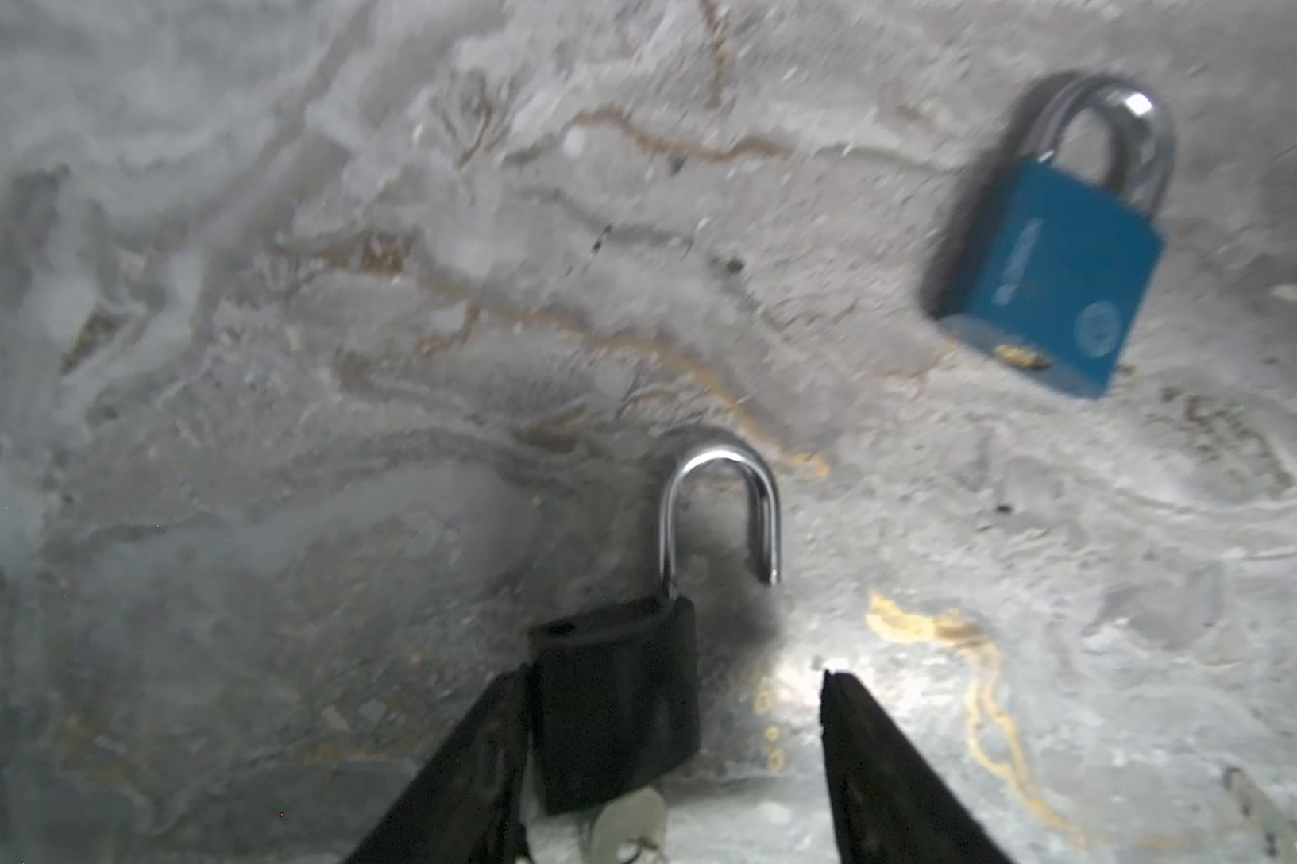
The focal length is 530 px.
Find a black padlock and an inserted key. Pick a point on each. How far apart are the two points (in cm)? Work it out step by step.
Black padlock: pixel (614, 707), depth ≈ 9.3 cm
Inserted key: pixel (630, 826), depth ≈ 10.3 cm
Gap across the image ≈ 2.7 cm
Depth gap = 10.3 - 9.3 = 1.0 cm
Straight-line distance = sqrt(gap across the image^2 + depth gap^2) = sqrt(2.7^2 + 1.0^2) = 2.9 cm
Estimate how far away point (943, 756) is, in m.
0.118
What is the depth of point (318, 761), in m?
0.104
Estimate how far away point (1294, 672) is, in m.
0.128
